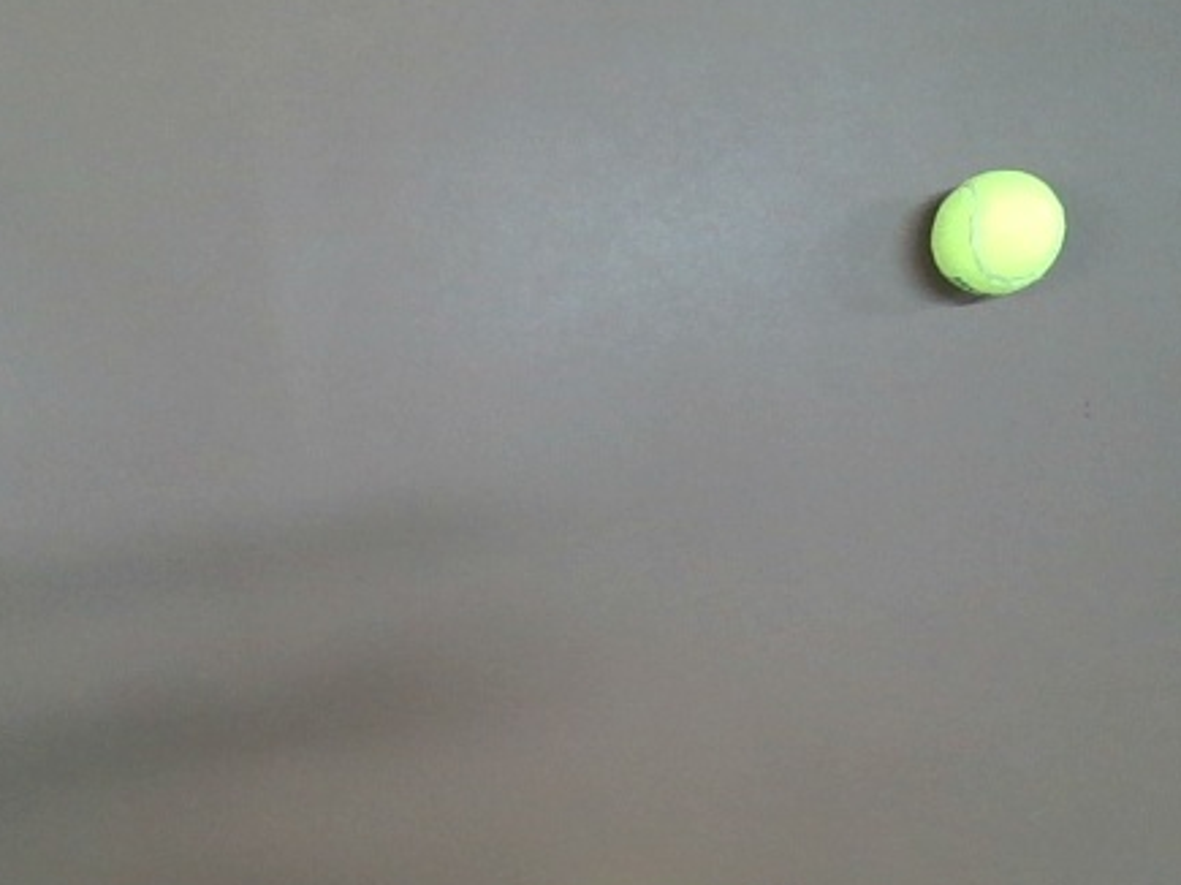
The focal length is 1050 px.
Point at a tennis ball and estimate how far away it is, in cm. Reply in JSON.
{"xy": [1000, 218], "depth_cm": 55.6}
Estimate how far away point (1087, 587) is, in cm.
64.5
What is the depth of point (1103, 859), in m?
0.68
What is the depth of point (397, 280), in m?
0.61
